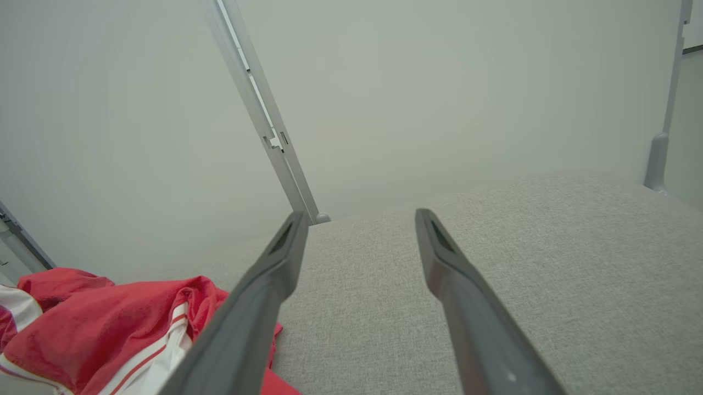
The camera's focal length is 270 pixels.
Prompt: Where along the depth axis is the surface at (x=362, y=201), counting from the camera?
Response: 81.0 cm.

Prompt: Could you estimate how far the surface at (x=65, y=74) is from the camera?
Response: 68.9 cm.

Prompt: how far away is the surface at (x=141, y=190) from the camera in this shot
Response: 83.1 cm.

